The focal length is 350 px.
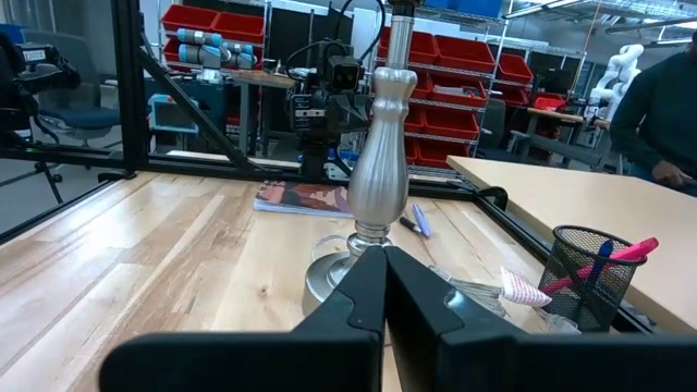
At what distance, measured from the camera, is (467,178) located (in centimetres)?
101.9

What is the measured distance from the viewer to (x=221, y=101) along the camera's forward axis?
250.9 centimetres

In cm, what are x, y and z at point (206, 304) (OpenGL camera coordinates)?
(-15.0, -11.2, -36.2)

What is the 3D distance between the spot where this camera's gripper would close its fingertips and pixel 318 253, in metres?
0.386

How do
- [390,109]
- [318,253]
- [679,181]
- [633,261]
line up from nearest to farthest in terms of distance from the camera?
[390,109]
[633,261]
[318,253]
[679,181]

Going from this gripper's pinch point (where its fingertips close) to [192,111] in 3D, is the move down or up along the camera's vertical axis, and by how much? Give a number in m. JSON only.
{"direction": "up", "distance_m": 0.188}

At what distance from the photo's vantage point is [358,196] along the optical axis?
321 millimetres

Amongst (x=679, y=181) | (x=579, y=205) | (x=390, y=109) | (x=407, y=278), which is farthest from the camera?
(x=679, y=181)

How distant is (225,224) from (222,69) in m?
2.478

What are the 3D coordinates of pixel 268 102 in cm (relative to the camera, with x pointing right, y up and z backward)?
(-68.7, 78.5, -293.0)

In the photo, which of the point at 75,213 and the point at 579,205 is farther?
the point at 579,205

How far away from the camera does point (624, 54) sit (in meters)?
2.698

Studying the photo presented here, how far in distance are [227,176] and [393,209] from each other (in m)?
0.516

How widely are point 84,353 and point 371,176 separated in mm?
283

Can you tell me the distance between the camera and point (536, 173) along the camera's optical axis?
1.092 metres

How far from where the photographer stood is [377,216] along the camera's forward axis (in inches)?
12.60

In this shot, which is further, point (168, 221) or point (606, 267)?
point (168, 221)

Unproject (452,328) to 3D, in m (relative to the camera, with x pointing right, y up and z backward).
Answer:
(0.017, -0.022, -0.059)

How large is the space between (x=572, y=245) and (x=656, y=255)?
1.153ft

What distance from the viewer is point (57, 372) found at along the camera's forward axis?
26.8cm

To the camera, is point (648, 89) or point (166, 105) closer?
point (648, 89)

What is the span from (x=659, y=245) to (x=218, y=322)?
763 millimetres

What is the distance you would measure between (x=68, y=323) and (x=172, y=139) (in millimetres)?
2480

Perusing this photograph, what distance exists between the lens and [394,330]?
8.8cm

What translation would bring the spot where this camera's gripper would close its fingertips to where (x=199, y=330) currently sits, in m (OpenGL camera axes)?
(-0.152, -0.107, -0.218)

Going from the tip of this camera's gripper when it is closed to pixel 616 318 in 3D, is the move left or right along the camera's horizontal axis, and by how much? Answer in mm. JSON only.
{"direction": "right", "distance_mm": 297}

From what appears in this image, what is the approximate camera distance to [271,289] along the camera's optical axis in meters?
0.399
